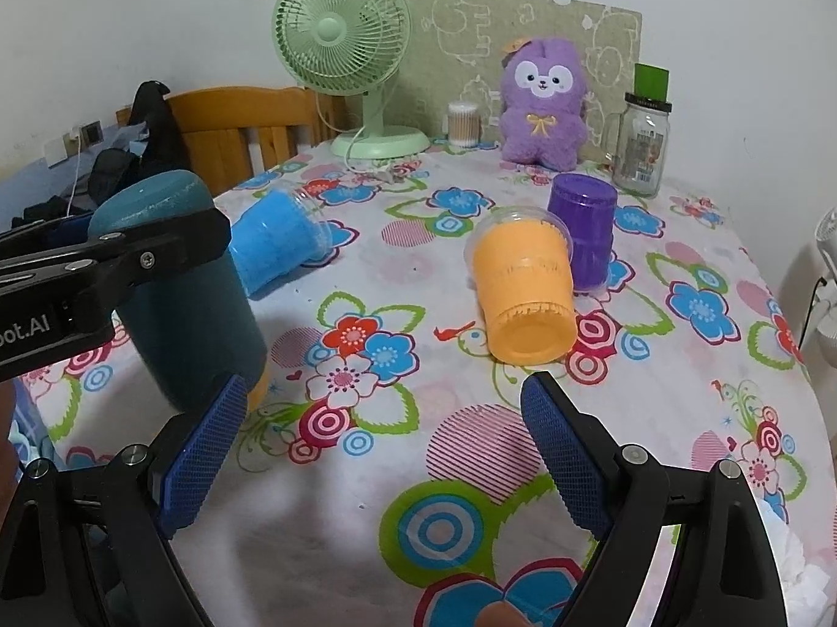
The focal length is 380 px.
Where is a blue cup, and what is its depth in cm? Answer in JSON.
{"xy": [282, 231], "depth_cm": 27.7}
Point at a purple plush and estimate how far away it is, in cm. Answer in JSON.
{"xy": [544, 84], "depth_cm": 47.0}
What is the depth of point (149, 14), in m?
0.79
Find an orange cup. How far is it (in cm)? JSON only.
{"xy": [516, 253], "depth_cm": 20.9}
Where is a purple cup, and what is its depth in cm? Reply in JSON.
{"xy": [585, 201], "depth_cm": 23.5}
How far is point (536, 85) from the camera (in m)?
0.48
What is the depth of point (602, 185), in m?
0.25
